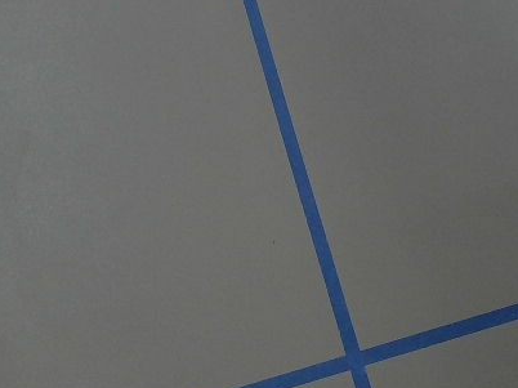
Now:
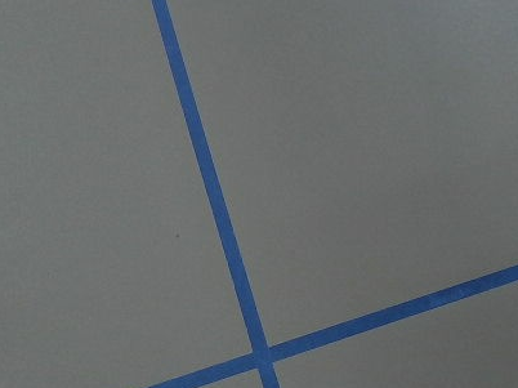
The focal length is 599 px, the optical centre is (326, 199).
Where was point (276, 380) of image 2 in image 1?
[368, 383]
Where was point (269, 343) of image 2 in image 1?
[361, 347]
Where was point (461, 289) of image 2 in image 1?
out of view
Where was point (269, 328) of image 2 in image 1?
[361, 332]
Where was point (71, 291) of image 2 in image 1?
[178, 293]
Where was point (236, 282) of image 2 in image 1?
[329, 288]
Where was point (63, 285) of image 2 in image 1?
[171, 287]
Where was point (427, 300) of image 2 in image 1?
out of view
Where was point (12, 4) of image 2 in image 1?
[124, 29]
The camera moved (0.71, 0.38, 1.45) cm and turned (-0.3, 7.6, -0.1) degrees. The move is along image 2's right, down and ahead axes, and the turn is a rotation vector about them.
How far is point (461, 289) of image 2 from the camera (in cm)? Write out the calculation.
Same point in image 1: out of view, so can't triangulate
Depth by eye ≈ 40.5 cm
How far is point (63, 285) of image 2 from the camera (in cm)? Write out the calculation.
Same point in image 1: (171, 287)
Lens distortion: small
Without the rotation = (171, 287) rotated by (0.3, -7.6, 0.1) degrees = (83, 287)
Disparity in x = 83 - 63 = 20 px
Pixels from centre = 83 - 326 = -243 px
Depth = (focal length × move right - pixels from centre × move ahead) / disparity = (599 × 0.71 - (-243) × 1.45) / 20 = (425.29 - (-352.35)) / 20 = 777.64 / 20 = 38.9 cm
